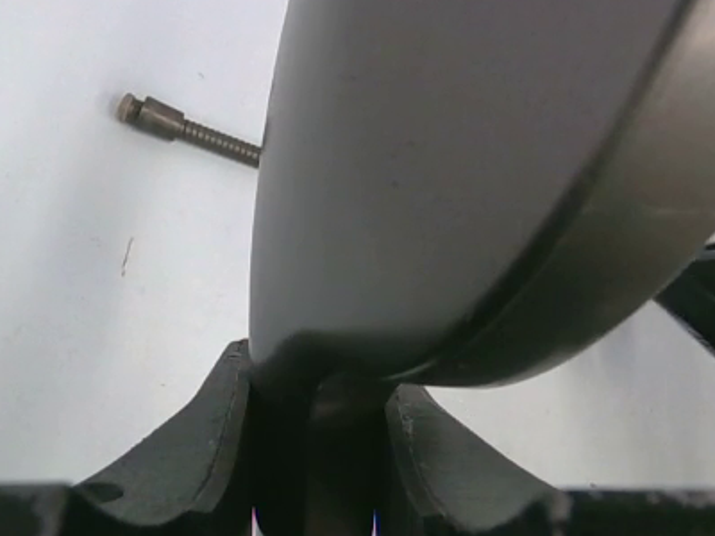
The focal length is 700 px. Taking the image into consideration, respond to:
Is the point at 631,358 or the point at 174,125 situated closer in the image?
the point at 174,125

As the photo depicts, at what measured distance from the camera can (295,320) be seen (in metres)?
0.10

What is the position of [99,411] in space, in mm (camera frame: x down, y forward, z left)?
(74, 352, 133)

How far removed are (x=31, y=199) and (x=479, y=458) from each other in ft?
1.17

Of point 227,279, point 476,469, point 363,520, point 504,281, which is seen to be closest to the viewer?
point 504,281

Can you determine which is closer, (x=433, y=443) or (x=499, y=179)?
(x=499, y=179)

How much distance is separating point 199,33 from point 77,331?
231mm

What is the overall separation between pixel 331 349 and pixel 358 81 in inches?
1.46

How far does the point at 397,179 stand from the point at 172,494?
44mm

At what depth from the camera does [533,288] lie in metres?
0.06

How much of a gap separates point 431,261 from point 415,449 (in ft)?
0.10

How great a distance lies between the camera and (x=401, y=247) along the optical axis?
81 mm

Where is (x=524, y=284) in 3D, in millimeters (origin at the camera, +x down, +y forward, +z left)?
(2, 64, -15)

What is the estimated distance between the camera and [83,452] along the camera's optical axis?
13.44 inches

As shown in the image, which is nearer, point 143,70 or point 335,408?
point 335,408

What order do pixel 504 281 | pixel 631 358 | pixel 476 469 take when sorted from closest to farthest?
1. pixel 504 281
2. pixel 476 469
3. pixel 631 358

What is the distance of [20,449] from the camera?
33.0 cm

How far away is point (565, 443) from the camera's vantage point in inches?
18.71

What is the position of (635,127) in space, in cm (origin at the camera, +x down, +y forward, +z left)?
(-1.1, 5.4, -2.1)

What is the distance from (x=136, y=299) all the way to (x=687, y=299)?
31.3 centimetres

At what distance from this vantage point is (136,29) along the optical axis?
457 millimetres

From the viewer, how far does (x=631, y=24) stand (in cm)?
5.4

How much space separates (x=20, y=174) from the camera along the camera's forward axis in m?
0.38
